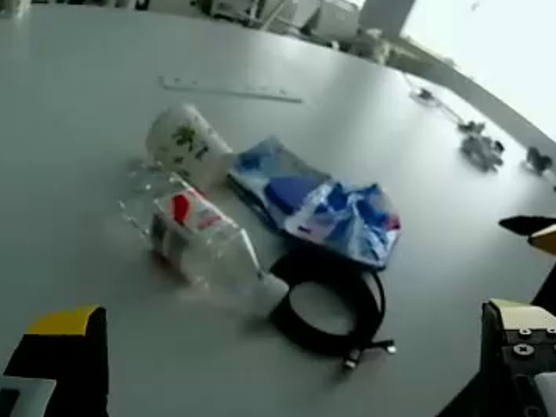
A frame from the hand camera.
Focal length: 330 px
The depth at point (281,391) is 21.9 cm.
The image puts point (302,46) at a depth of 112.9 cm.
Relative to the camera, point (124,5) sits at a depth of 212.1 cm.
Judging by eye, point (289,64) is 86.1 cm from the camera.
